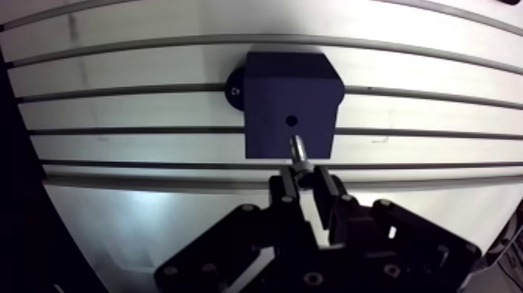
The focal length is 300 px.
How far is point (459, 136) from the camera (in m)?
0.320
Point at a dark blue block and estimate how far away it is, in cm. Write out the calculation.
Location: (293, 85)
Opposite edges: (244, 105), (338, 105)
Size in pixels = 338 − 244 = 94 px
Actual size ≈ 7.3 cm
Distance = focal length × actual size ÷ size in pixels = 300 × 7.3 ÷ 94 = 23.3 cm
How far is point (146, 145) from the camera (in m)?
0.338
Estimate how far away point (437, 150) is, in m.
0.331
